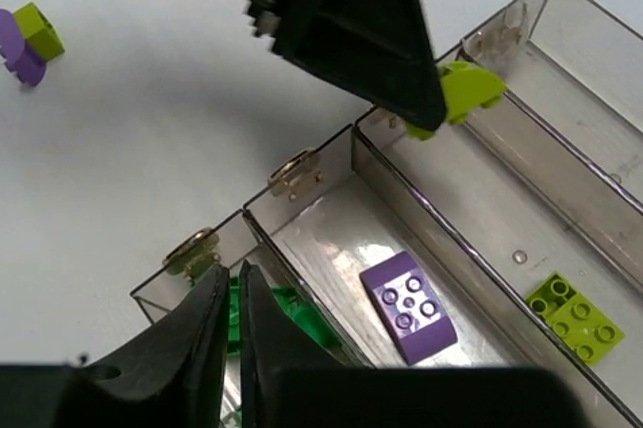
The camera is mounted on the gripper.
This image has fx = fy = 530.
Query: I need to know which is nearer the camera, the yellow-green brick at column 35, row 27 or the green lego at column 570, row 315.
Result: That would be the green lego.
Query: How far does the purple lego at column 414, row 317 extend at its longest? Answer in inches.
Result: 2.4 inches.
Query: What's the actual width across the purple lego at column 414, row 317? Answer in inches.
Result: Probably around 1.4 inches.
